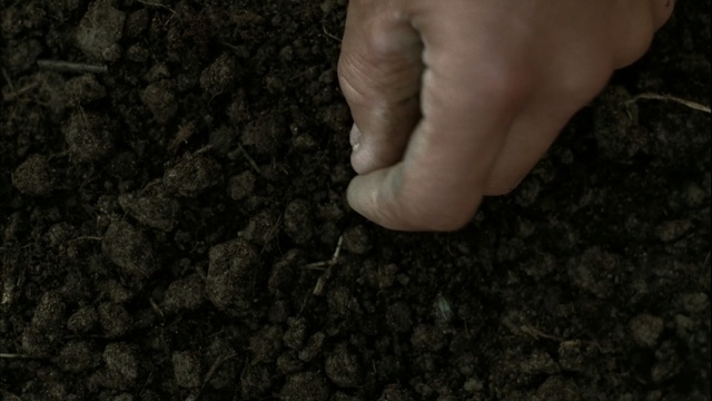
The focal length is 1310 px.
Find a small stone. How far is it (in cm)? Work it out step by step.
Pixel: (231, 274)
Endpoints: (226, 306), (236, 238)
Span in pixels = √((236 - 226)² + (306 - 238)²) = 69 px
Actual span ≈ 2.2 cm
Distance = focal length · actual span / span in pixels = 1310 · 2.2 / 69 = 41.8 cm
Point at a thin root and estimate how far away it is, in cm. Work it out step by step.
Pixel: (670, 99)
Endpoints: (626, 100), (709, 107)
Span in pixels = √((709 - 626)² + (107 - 100)²) = 83 px
Actual span ≈ 2.8 cm
Distance = focal length · actual span / span in pixels = 1310 · 2.8 / 83 = 44.2 cm
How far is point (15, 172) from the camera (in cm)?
42.3
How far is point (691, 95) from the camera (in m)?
0.44
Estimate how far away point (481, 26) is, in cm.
31.4
